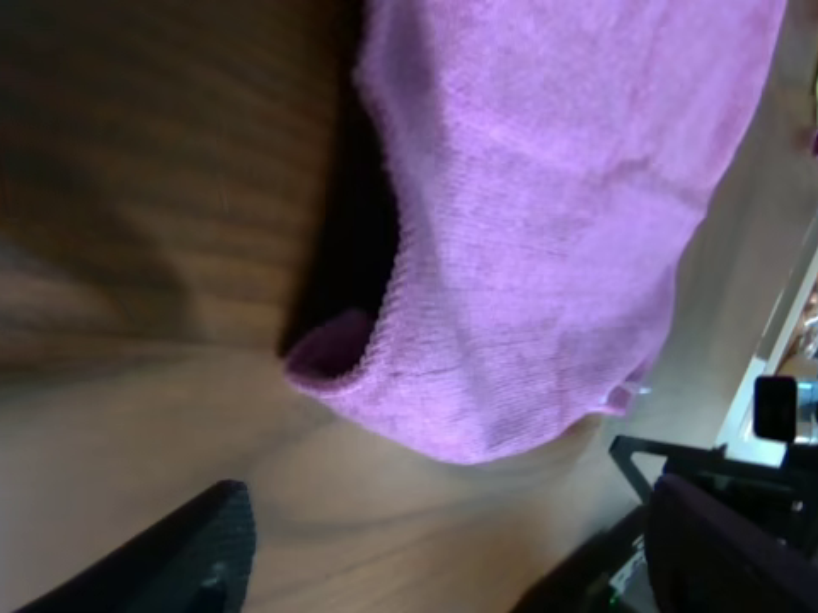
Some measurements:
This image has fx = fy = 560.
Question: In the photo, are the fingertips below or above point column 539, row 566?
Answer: above

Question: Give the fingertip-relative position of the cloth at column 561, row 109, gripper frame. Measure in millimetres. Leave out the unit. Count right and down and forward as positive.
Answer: (+41, -50, +123)

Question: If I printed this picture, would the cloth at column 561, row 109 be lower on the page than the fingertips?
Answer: no

